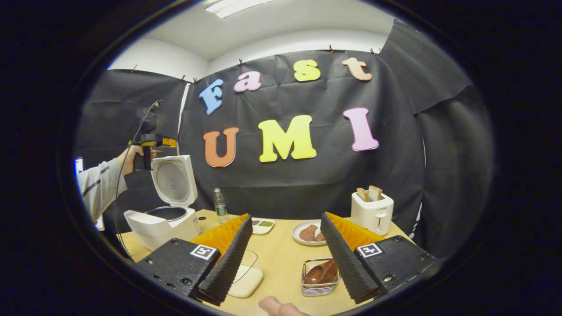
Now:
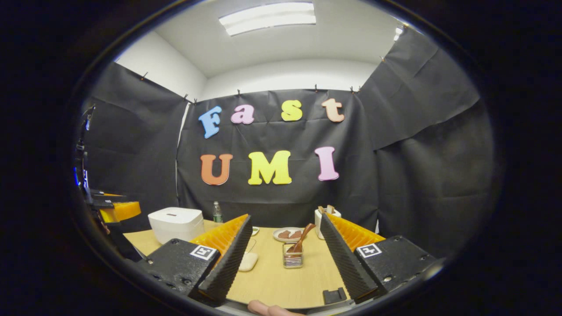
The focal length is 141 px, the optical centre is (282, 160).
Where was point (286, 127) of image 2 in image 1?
[302, 89]
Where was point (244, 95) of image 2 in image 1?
[248, 63]
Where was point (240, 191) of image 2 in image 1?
[251, 172]
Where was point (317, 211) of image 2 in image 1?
[355, 195]
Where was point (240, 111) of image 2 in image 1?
[244, 79]
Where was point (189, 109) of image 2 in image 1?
[188, 90]
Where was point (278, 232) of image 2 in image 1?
[300, 229]
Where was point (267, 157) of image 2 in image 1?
[281, 125]
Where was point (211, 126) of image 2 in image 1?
[213, 100]
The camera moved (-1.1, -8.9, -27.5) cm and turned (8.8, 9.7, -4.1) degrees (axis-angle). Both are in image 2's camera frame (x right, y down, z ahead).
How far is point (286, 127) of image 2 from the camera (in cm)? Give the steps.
Same point in image 1: (302, 89)
Lens distortion: too large to triangulate
Depth by eye ~ 122.3 cm
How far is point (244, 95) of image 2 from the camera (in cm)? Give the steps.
Same point in image 1: (248, 63)
Lens distortion: too large to triangulate
Depth by eye ~ 133.3 cm
